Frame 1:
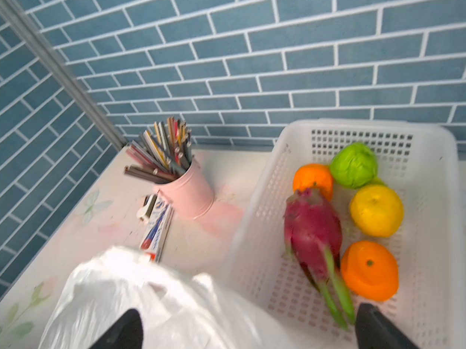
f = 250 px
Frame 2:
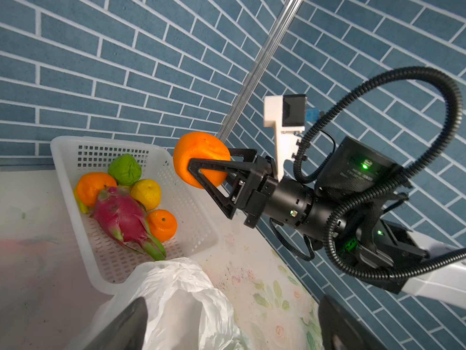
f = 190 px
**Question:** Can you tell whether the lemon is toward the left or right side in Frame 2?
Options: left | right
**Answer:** left

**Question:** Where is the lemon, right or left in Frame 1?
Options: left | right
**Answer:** right

